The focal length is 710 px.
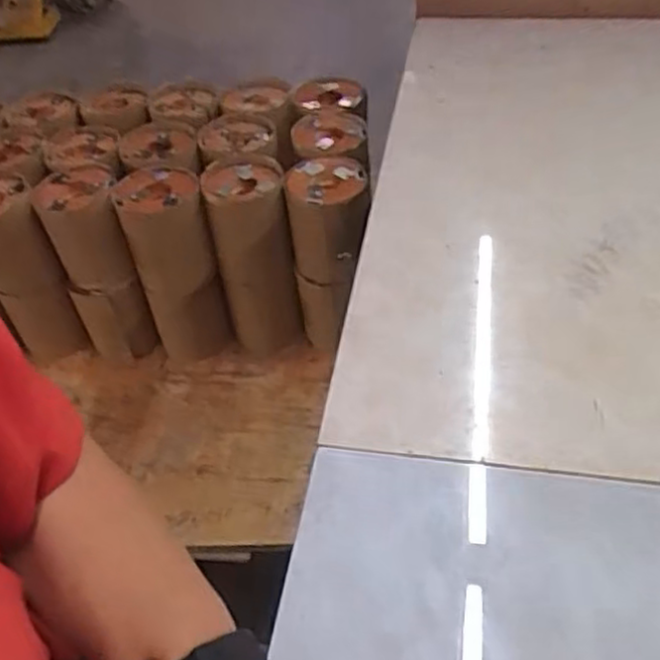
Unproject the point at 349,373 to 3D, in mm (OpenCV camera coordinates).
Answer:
(13, 29, 475)

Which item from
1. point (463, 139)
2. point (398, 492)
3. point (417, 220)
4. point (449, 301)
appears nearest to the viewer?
point (398, 492)

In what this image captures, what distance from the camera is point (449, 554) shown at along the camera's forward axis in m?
0.38

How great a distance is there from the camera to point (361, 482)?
1.362 ft

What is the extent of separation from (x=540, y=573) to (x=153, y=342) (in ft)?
1.94

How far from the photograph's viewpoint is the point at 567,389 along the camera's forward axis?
17.99 inches

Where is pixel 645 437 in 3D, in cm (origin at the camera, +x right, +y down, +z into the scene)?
(18.9, 6.4, 42.5)

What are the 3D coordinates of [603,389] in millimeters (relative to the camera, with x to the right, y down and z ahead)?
(175, 38, 454)

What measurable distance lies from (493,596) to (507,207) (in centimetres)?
33.9

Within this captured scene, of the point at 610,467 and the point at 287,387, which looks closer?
the point at 610,467

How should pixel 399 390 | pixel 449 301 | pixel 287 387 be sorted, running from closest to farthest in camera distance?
pixel 399 390, pixel 449 301, pixel 287 387

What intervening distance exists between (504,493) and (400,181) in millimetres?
339

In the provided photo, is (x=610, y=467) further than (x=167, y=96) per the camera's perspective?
No

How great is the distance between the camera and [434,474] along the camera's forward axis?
416 mm

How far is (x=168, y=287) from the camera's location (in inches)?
29.73

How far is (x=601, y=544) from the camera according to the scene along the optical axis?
0.38 meters

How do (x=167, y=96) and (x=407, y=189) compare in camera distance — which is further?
(x=167, y=96)

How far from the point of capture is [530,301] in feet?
1.70

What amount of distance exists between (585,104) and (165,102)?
489mm

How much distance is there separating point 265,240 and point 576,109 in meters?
0.33

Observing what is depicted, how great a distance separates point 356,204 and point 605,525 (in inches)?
16.34

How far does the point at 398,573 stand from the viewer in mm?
376

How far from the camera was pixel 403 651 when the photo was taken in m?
0.35
